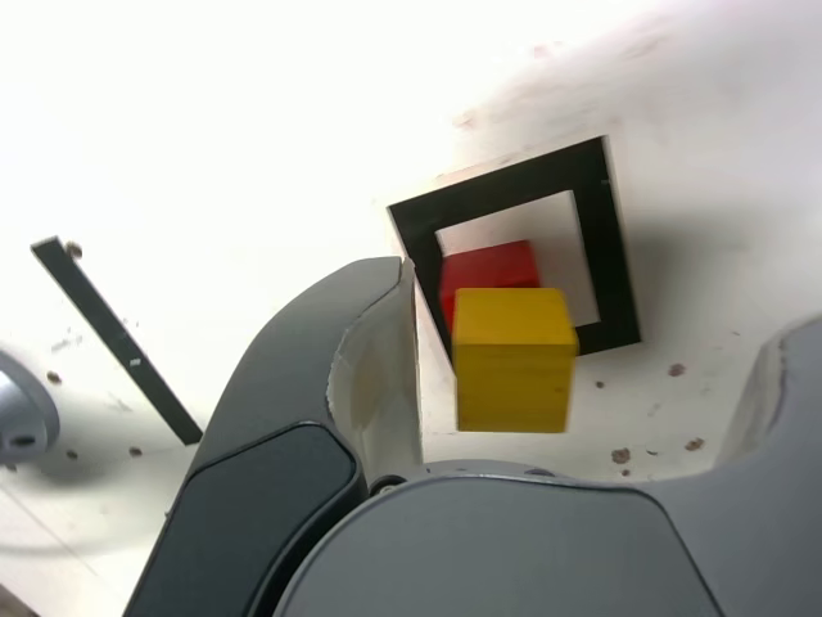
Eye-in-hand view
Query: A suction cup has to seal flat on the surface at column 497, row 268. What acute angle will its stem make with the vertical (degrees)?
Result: 89 degrees
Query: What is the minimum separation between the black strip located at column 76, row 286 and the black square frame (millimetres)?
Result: 172 millimeters
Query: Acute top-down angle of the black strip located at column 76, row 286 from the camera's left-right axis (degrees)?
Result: 68 degrees
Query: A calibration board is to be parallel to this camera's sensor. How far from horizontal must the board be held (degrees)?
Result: 31 degrees
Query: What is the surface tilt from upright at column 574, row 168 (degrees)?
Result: 90 degrees
